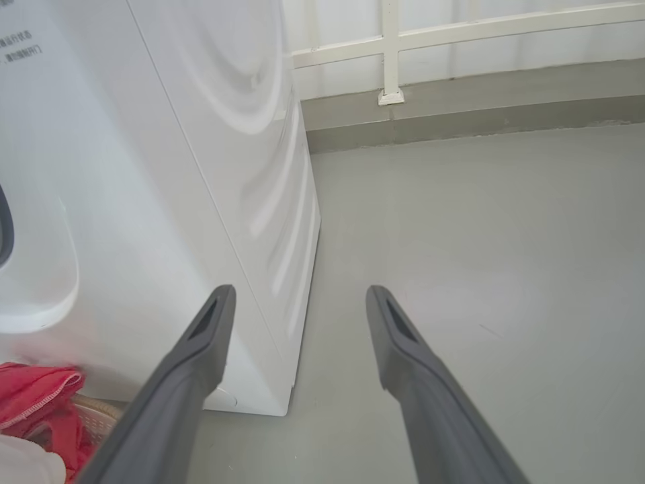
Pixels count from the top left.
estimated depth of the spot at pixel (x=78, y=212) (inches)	8.0
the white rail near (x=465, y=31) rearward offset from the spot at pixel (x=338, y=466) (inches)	21.8
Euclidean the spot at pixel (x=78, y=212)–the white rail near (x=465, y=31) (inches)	42.2
